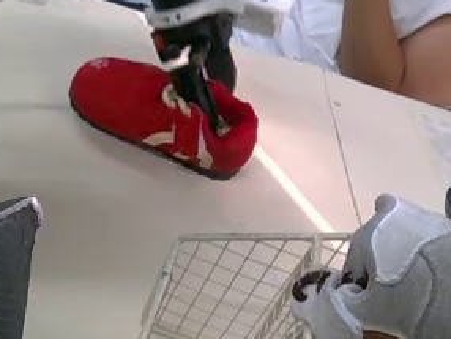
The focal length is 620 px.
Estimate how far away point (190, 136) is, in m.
0.500
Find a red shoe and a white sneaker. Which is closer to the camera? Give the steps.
Red shoe: pixel (128, 100), depth ≈ 50.5 cm
White sneaker: pixel (398, 325), depth ≈ 21.4 cm
Depths: 21.4 < 50.5
Answer: white sneaker
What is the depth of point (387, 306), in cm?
21.5
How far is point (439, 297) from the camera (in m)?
0.209
